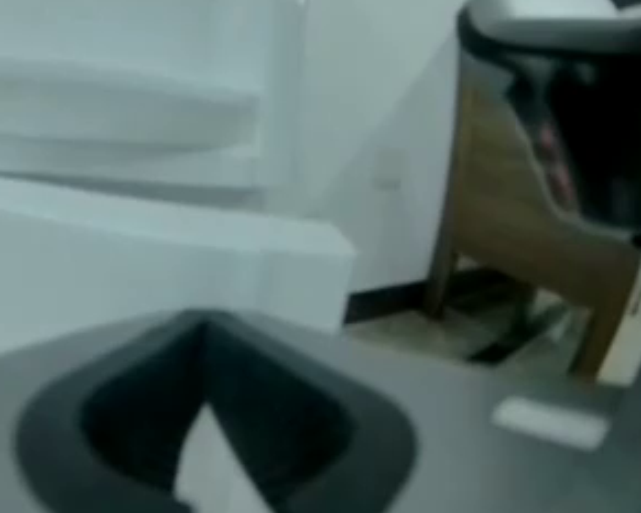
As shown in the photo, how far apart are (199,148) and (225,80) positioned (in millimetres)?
55

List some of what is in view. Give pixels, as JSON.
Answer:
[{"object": "door", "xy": [69, 267]}]

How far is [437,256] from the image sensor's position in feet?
3.146

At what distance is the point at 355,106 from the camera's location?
65.4 centimetres

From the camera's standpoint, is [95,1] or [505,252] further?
[505,252]

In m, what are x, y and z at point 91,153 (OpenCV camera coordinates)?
(-0.111, -0.046, 0.131)

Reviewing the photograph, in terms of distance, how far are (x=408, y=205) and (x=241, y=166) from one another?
71.1cm

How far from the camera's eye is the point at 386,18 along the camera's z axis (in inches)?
24.66

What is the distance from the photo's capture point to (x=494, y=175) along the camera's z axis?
80.5 cm

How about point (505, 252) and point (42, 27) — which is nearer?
point (42, 27)

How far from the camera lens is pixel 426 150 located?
0.817 meters

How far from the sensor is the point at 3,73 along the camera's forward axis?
0.080m

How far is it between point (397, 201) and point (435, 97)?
27.1 cm

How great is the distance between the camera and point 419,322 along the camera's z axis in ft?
3.182

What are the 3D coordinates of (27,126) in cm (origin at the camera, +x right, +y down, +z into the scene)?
(-13.1, -5.2, 10.3)

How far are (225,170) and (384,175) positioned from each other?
0.627 meters

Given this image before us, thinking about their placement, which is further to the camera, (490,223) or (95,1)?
(490,223)

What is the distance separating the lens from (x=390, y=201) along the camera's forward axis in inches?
31.61
